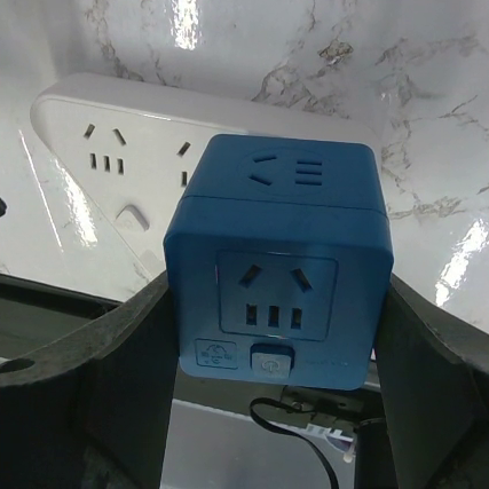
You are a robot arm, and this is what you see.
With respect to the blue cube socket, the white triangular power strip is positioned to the left in the frame.
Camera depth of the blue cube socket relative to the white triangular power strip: closer.
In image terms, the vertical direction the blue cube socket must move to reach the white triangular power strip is up.
